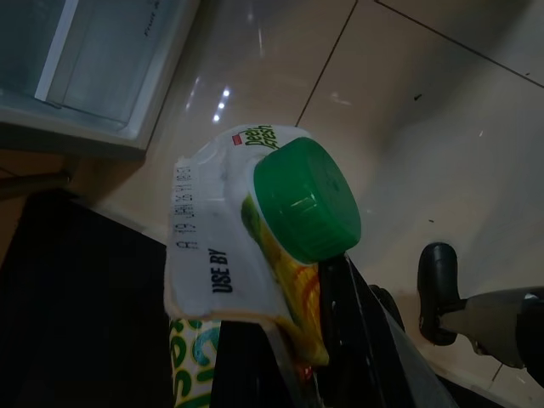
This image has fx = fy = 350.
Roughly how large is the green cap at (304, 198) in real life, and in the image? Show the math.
True size ≈ 2.7 cm
Endpoints: (278, 149), (335, 255)
Size in the image = sqrt((335 - 278)^2 + (255 - 149)^2) = 120 px
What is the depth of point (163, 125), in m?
0.658
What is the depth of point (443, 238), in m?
0.674
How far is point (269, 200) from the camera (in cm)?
7.2
